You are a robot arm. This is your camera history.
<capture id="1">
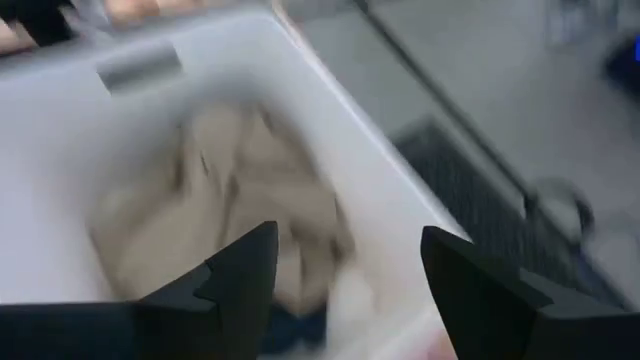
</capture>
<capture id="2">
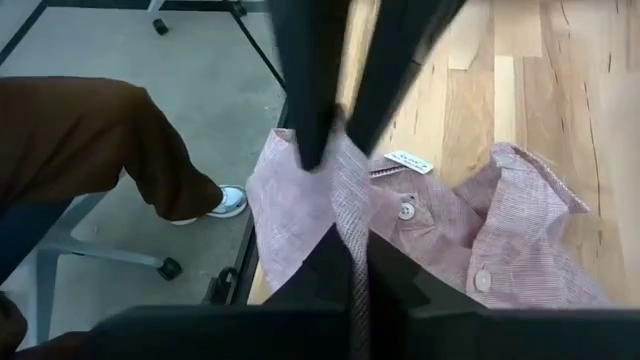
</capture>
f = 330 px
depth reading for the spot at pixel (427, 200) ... 25.1 cm
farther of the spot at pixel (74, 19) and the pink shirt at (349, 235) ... the spot at pixel (74, 19)
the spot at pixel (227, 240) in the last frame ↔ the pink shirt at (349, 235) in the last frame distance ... 101.9 cm
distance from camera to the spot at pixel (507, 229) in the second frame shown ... 21.2 cm
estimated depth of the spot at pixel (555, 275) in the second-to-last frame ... 63.9 cm
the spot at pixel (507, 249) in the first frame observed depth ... 65.1 cm
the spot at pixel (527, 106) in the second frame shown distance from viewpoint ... 29.2 cm
